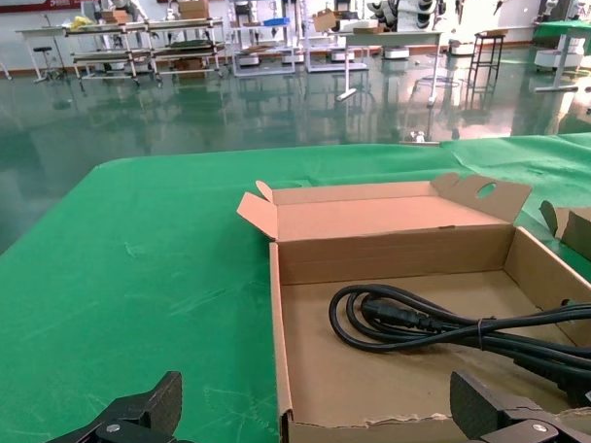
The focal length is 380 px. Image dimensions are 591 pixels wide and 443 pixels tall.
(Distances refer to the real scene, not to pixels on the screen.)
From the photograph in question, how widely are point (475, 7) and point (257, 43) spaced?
2.499m

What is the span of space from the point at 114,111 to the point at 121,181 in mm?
3539

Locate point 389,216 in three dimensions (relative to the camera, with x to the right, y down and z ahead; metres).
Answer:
(0.103, -0.006, 0.421)

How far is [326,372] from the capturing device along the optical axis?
286mm

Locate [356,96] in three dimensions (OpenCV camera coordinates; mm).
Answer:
(601, -1235, 3756)

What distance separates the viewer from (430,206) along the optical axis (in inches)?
17.71

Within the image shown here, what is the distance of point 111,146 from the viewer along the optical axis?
287.4 centimetres

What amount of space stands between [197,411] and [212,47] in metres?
4.937

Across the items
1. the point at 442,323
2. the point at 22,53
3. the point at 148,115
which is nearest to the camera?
the point at 442,323

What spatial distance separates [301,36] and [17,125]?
3.183 m

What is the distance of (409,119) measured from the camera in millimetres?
3054

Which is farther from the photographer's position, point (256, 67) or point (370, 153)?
point (256, 67)

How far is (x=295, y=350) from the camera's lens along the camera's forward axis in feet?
1.005

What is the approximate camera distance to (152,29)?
14.008 feet

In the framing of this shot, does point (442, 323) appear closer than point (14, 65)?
Yes

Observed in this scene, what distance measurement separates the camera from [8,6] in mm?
4596

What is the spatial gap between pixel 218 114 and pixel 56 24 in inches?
120.66

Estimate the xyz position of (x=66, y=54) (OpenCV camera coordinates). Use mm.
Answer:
(-2921, -2128, 4770)

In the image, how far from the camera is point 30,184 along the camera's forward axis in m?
2.393

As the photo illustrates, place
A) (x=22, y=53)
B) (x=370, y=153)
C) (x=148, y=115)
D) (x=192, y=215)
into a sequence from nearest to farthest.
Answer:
(x=192, y=215)
(x=370, y=153)
(x=148, y=115)
(x=22, y=53)

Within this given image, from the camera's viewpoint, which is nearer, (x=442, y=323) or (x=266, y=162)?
(x=442, y=323)

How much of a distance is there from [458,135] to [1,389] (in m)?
2.901

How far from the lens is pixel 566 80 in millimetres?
3875
